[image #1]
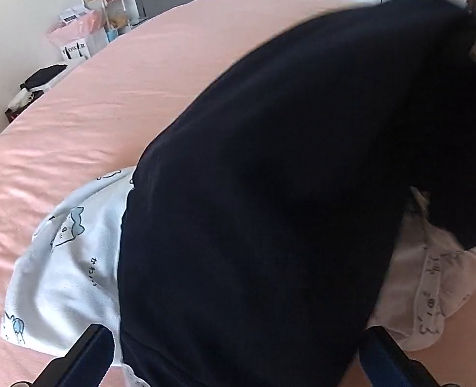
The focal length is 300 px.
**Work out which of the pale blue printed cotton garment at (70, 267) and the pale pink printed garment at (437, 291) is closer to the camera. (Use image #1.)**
the pale pink printed garment

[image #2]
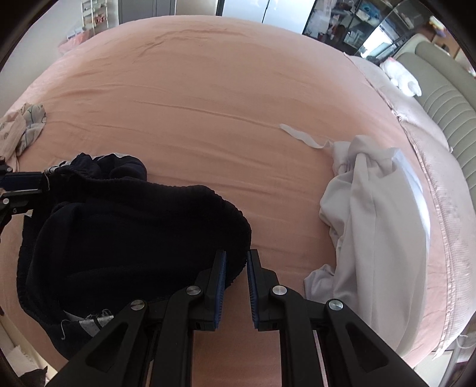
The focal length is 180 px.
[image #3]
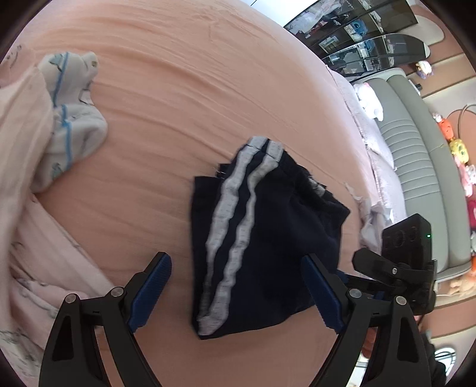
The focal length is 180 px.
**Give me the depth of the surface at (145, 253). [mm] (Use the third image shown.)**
106 mm

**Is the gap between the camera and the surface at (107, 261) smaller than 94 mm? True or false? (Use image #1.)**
false

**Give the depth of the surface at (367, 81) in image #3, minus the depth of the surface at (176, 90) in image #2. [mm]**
692 mm

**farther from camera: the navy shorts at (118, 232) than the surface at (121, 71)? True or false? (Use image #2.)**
false

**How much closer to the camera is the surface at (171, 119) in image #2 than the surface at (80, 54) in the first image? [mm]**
1508 mm

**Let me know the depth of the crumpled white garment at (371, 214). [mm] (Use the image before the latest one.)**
105 mm

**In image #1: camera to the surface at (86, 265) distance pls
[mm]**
165 mm

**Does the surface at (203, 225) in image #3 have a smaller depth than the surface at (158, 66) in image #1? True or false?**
true

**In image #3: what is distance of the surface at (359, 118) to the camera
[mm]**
659 mm

